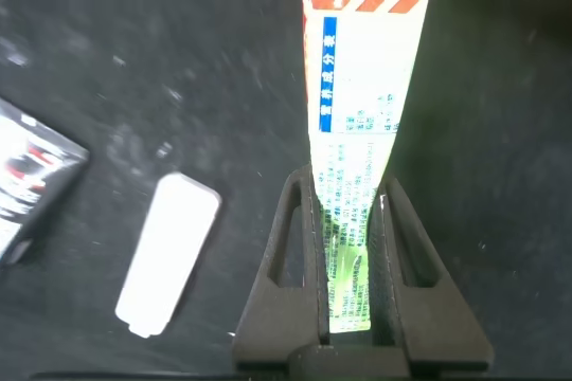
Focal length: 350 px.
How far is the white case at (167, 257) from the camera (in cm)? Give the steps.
Real size ≈ 4.1 cm
Opposite edges: (137, 244), (193, 269)
Size in pixels = sqrt((193 - 137)^2 + (269 - 244)^2) = 61 px
Distance from the camera = focal length * real size / size in pixels = 350 * 4.1 / 61 = 23.5 cm
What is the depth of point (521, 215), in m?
0.196
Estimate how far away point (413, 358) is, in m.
0.070
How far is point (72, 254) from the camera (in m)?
0.251
